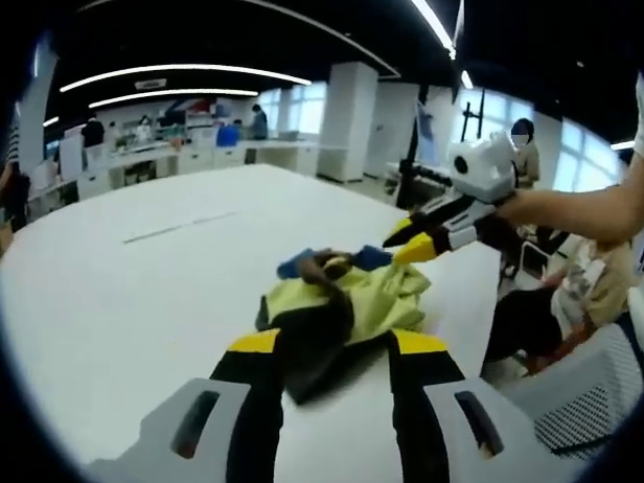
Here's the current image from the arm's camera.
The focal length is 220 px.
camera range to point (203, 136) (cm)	197.9
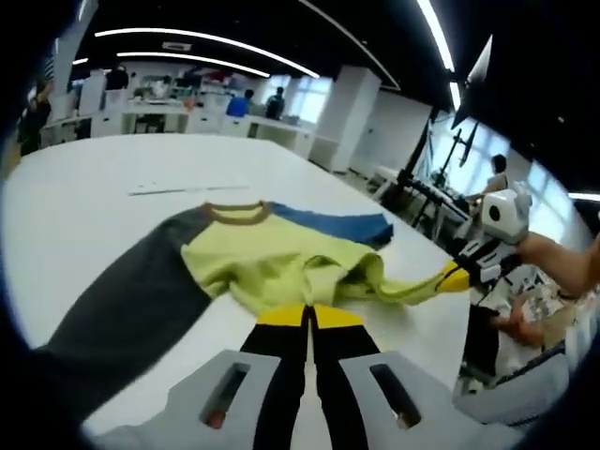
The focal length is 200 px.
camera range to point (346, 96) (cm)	352.6
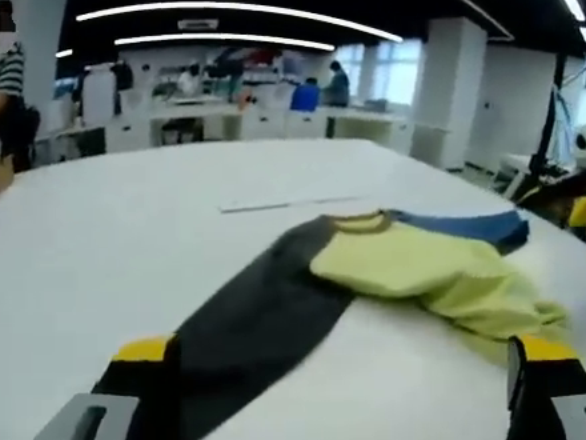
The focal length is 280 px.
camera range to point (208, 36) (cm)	456.3
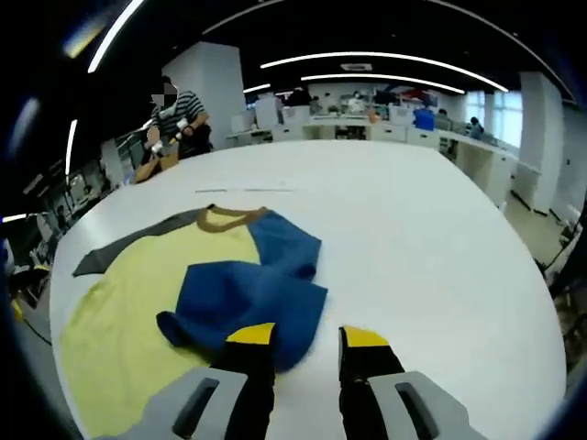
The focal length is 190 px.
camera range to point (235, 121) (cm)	222.7
